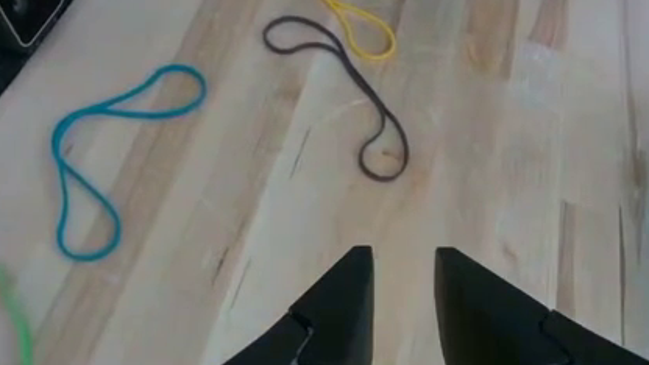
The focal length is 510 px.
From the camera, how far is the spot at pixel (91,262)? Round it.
Looking through the camera, the spot at pixel (91,262) is about 10 inches away.
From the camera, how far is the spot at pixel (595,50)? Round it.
Looking through the camera, the spot at pixel (595,50) is about 15 inches away.
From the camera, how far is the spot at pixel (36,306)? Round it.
Looking through the camera, the spot at pixel (36,306) is about 9 inches away.
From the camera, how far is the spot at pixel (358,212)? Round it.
Looking through the camera, the spot at pixel (358,212) is about 11 inches away.
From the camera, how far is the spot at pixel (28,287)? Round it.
Looking through the camera, the spot at pixel (28,287) is about 9 inches away.
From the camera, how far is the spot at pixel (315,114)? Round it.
Looking through the camera, the spot at pixel (315,114) is about 12 inches away.
